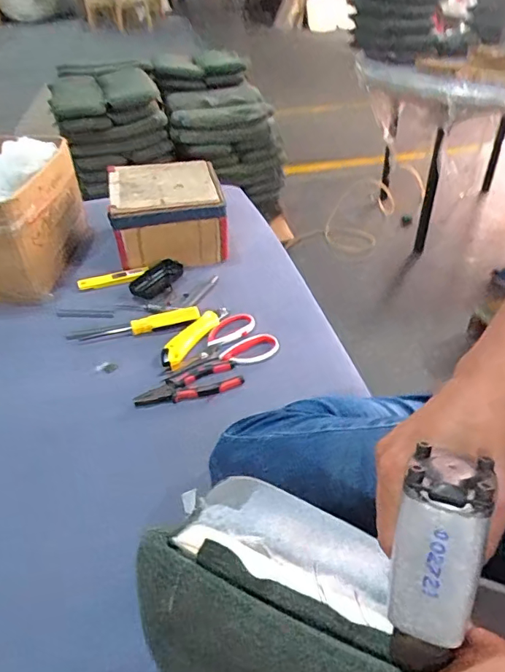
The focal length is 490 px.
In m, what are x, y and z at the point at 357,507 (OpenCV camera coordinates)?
(0.095, 0.155, 0.441)

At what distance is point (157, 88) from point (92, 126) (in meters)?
0.77

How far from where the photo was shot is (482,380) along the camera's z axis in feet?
0.99

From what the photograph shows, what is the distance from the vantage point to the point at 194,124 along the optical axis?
2.15m

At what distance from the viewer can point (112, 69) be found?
2.42 meters

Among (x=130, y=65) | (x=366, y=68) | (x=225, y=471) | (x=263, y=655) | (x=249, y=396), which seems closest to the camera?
(x=263, y=655)

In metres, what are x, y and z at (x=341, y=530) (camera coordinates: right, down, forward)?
(0.067, 0.146, 0.366)

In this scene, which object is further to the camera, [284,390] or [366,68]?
[366,68]

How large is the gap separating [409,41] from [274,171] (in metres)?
0.76

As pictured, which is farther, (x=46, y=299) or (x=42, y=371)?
(x=46, y=299)

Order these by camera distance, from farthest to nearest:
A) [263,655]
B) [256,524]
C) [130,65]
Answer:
[130,65] → [256,524] → [263,655]

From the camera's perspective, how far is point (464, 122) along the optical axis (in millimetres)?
2014

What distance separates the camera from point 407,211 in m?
2.66

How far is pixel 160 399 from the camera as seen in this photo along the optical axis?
2.275ft

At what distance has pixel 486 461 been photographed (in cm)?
25.5

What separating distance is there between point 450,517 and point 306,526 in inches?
6.05

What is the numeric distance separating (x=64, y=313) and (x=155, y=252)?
0.696ft

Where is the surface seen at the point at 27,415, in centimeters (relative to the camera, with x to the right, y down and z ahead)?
(-31.7, 11.3, 68.8)

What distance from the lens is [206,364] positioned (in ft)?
2.46

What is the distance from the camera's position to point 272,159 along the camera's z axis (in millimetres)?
2317

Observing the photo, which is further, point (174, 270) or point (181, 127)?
point (181, 127)

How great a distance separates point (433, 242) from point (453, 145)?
519 millimetres

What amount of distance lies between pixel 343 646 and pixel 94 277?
31.05 inches
